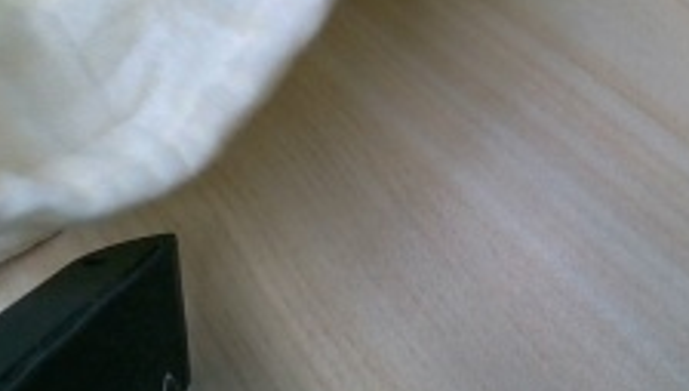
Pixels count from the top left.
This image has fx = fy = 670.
Tell me how far into the scene point column 136, row 337 sits, measured from the camera. Answer: 7.6 cm
How far back from the lens is point column 422, row 26? Answer: 12.7 cm
Give me the depth of point column 413, row 358. Answer: 9.8 cm
Is point column 201, row 284 at less than 6 cm from the camera? (yes/no) Answer: No
How far back from the lens is point column 244, row 257? Answer: 10.9 cm
